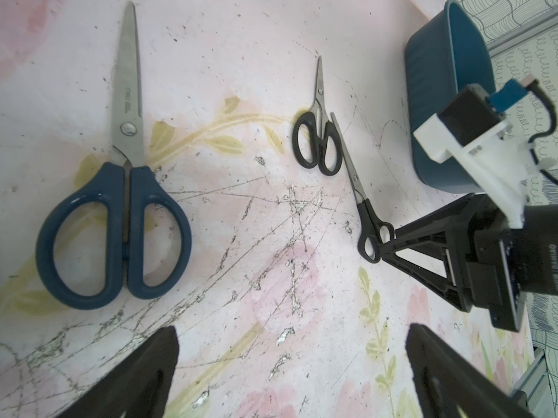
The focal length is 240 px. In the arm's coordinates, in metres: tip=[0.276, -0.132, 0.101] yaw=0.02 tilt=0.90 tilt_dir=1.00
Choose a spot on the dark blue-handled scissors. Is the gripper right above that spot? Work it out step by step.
Dark blue-handled scissors: at (104, 190)
Going straight down, the gripper lands at: (219, 310)
Gap right in the image ≈ -0.070 m
Gap up in the image ≈ 0.062 m
Image right, in the arm's axes = (cos(yaw), sin(yaw)) = (cos(0.02), sin(0.02)) = (1.000, 0.020)
Image up, in the arm's axes = (-sin(yaw), cos(yaw)) = (-0.020, 1.000)
Move = gap right × image right + gap up × image up = -0.070 × (1.000, 0.020) + 0.062 × (-0.020, 1.000) = (-0.071, 0.061) m
Target = tip + move = (0.276, -0.132) + (-0.071, 0.061) = (0.205, -0.071) m
Length of the move = √((-0.071)² + 0.061²) = 0.094 m
Lined up (within 0.02 m)? 0.094 ≥ 0.02, so no
